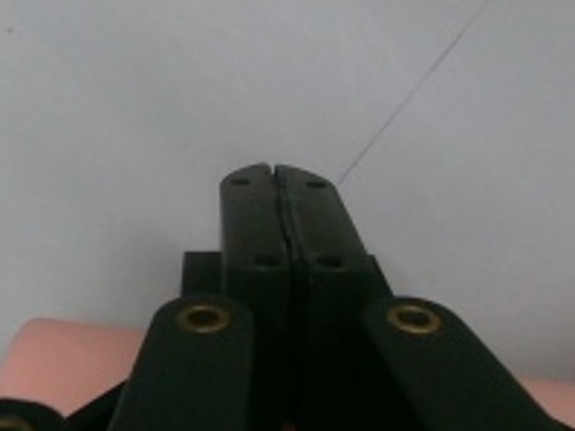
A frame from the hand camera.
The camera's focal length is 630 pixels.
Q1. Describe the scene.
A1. A black two-fingered gripper with its fingers closed points away from the camera over a plain pale grey surface. A thin dark line runs diagonally across the surface toward the upper right. Something smooth and salmon-pink is partly hidden behind the gripper at the bottom.

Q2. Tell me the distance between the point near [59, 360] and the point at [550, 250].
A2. About 10.0 centimetres, straight-line.

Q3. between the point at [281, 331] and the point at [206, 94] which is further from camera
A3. The point at [206, 94] is further away.

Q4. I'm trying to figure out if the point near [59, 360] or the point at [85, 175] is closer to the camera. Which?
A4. The point near [59, 360] is nearer the lens.

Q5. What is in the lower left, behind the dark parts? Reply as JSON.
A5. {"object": "smooth pink object with a rounded edge"}

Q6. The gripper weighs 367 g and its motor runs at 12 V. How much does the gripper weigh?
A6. The gripper weighs 367 g.

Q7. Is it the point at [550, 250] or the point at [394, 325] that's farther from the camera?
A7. It would be the point at [550, 250].

